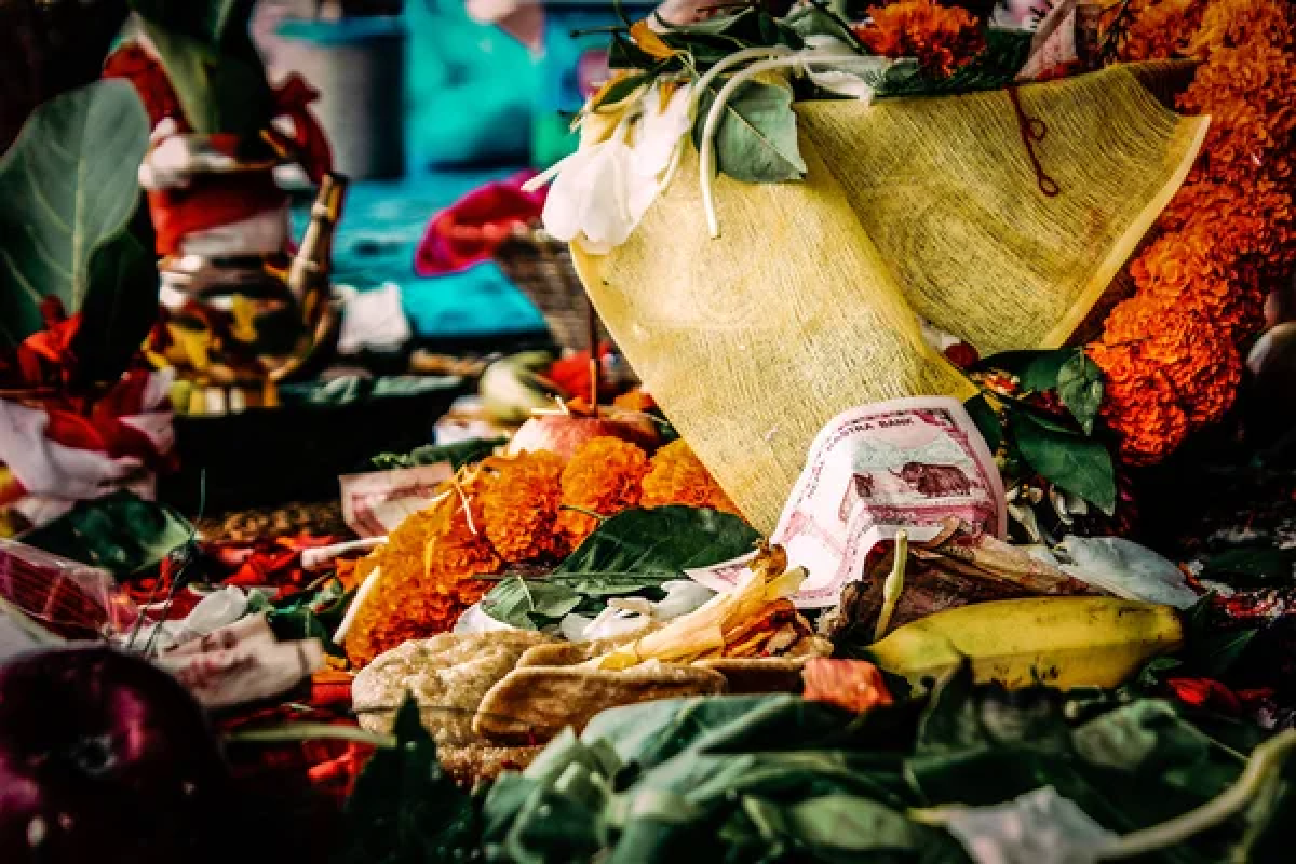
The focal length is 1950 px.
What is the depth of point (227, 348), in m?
1.025
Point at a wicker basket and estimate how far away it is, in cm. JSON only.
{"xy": [549, 284], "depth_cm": 126.2}
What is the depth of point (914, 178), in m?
0.723
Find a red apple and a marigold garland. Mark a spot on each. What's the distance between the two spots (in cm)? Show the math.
Red apple: at (582, 430), depth ≈ 80.3 cm
Marigold garland: at (510, 532), depth ≈ 72.7 cm
Difference in the image plane ≈ 4.5 cm
Depth difference = 80.3 − 72.7 = 7.6 cm
Straight-line distance = √(difference in the image plane² + depth difference²) = √(4.5² + 7.6²) = 8.8 cm
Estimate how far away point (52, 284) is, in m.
0.907
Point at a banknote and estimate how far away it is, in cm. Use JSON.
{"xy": [880, 491], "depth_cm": 66.2}
